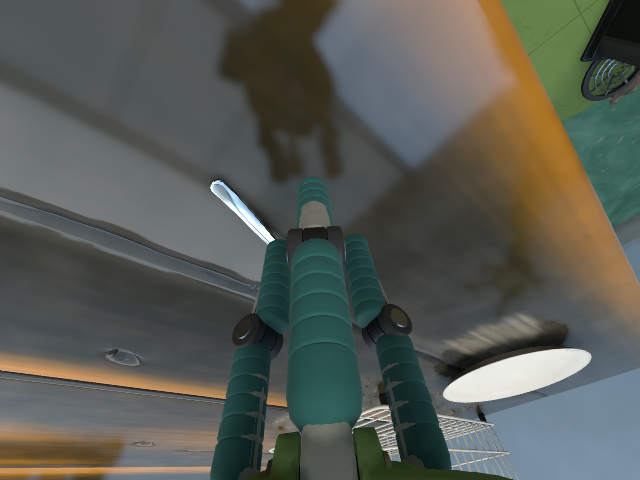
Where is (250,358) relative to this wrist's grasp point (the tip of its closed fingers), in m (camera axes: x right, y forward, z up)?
(-0.023, -0.033, -0.040)

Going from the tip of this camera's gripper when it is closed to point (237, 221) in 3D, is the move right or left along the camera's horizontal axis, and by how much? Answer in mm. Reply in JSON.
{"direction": "left", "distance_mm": 50}

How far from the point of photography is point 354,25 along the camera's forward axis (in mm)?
113

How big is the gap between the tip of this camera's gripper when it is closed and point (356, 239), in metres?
0.021

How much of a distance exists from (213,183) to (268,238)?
0.154ft

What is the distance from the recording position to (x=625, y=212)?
53.85 inches

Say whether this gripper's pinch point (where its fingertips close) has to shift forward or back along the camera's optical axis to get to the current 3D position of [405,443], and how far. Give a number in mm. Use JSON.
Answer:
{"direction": "back", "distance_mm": 52}

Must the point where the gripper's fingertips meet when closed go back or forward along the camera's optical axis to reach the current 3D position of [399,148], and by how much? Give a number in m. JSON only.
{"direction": "forward", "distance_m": 0.021}

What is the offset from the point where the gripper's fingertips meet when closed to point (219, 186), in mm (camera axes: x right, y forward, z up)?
(-53, 21, 31)

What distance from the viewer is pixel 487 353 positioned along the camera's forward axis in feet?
1.257

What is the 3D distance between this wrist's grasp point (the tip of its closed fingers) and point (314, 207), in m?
0.035

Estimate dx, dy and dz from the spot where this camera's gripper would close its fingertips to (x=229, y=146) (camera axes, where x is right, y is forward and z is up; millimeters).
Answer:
(-44, 10, 49)

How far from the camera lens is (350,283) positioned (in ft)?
0.410

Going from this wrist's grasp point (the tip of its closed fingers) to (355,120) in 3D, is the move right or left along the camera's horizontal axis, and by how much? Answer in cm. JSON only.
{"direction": "right", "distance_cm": 1.9}

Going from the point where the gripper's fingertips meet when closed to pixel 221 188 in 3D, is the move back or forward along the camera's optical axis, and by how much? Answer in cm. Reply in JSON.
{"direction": "forward", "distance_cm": 2.2}

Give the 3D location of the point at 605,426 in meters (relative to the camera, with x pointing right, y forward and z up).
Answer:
(1.203, 1.200, -0.786)

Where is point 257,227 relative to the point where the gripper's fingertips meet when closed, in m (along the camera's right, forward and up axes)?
(-0.037, 0.042, 0.010)

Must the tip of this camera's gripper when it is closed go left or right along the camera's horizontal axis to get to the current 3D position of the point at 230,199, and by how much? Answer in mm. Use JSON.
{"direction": "left", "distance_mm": 49}
